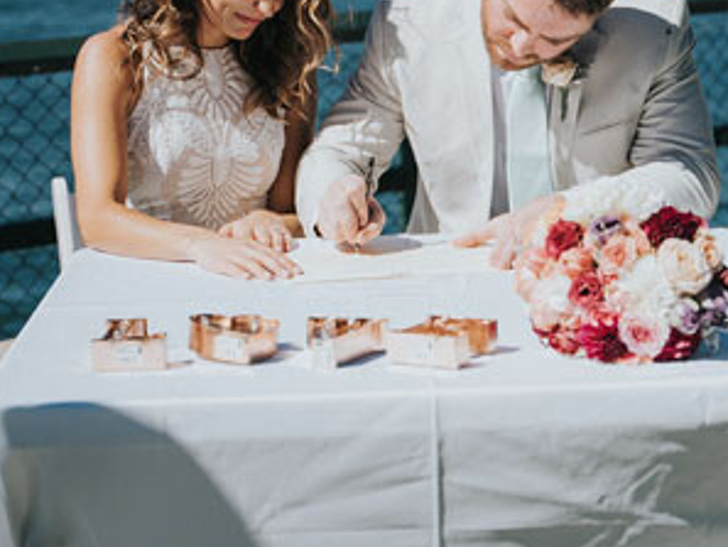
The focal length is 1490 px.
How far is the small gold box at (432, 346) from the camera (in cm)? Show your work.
Edges: (385, 345), (469, 353)
Real size ≈ 9.9 cm
Apparent size = √((469 - 385)² + (353 - 345)²) = 84 px
Distance from the camera = focal length · real size / apparent size = 1490 · 9.9 / 84 = 175.6 cm
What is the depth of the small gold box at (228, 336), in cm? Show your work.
Edges: (188, 338), (278, 340)
Real size ≈ 10.7 cm
Apparent size = √((278 - 188)² + (340 - 338)²) = 90 px
Distance from the camera = focal length · real size / apparent size = 1490 · 10.7 / 90 = 177.1 cm
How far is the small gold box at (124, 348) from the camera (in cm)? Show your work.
Edges: (89, 349), (167, 349)
Real size ≈ 9.1 cm
Apparent size = 167 - 89 = 78 px
Distance from the camera = focal length · real size / apparent size = 1490 · 9.1 / 78 = 173.8 cm
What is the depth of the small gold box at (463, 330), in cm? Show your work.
Edges: (429, 323), (497, 329)
Real size ≈ 8.3 cm
Apparent size = √((497 - 429)² + (329 - 323)²) = 68 px
Distance from the camera = focal length · real size / apparent size = 1490 · 8.3 / 68 = 181.9 cm
